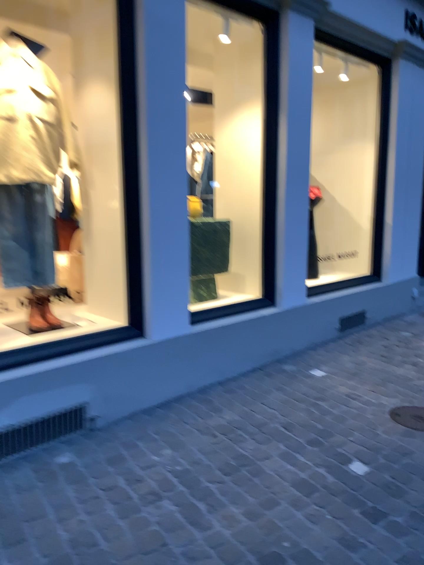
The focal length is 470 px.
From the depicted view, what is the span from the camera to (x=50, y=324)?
112 inches

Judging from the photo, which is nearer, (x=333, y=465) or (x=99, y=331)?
(x=333, y=465)

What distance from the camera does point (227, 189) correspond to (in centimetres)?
403

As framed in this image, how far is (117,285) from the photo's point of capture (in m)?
3.06

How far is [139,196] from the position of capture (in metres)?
2.77

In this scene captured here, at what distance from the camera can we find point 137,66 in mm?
2650

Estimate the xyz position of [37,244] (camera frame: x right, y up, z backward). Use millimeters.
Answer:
(-1097, 198, -2963)

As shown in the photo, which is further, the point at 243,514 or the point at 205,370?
the point at 205,370

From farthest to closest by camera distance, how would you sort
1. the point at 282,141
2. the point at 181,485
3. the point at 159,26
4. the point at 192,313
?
the point at 282,141 → the point at 192,313 → the point at 159,26 → the point at 181,485

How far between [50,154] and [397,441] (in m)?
2.53

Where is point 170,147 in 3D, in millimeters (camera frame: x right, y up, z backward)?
(-241, 754, -2752)

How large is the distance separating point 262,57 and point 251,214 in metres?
1.19

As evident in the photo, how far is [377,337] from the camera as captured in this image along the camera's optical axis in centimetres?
420

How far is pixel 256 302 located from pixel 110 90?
1.84 m

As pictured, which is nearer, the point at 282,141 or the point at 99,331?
the point at 99,331

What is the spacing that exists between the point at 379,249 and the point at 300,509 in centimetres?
342

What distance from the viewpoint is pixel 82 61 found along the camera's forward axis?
10.0ft

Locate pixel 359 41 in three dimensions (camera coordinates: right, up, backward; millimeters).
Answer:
(1289, 2031, -4062)

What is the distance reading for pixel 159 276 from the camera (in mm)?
2805

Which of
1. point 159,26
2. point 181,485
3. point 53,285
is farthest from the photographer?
point 53,285

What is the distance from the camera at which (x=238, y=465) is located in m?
2.25

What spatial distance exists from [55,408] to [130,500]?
667mm

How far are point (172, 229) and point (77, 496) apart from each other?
59.3 inches
